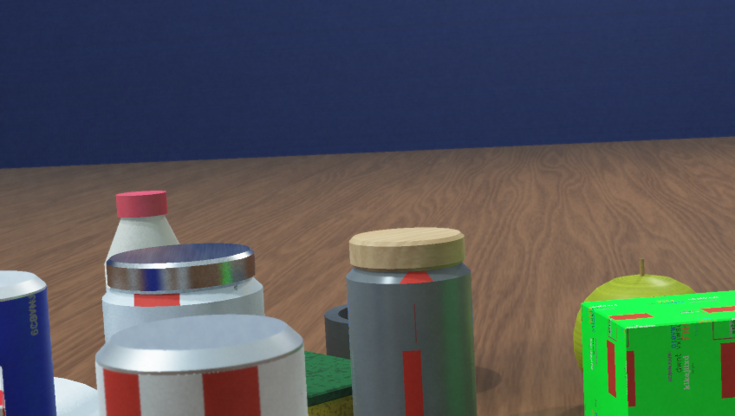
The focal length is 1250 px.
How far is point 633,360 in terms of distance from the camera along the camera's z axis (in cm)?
56.4

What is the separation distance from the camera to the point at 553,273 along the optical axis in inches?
47.51

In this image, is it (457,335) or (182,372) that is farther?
(457,335)

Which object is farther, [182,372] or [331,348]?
[331,348]

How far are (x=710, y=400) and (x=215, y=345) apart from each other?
0.337 meters

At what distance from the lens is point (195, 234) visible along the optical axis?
168.6 centimetres

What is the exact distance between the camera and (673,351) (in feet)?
1.858

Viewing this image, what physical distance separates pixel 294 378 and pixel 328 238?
125.4 cm

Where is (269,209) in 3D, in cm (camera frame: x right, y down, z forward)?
(-15.4, 0.2, 197.3)

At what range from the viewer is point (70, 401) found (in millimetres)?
730

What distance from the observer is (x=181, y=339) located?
311mm

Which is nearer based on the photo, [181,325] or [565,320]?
[181,325]

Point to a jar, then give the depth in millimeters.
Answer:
(411, 323), 606 millimeters

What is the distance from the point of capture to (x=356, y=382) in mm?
628

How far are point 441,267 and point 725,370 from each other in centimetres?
14.2

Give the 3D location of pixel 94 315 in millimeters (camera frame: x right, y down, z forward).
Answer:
(-243, 96, 1112)

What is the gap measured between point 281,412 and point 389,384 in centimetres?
31.0

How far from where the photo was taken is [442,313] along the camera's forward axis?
61.0 centimetres
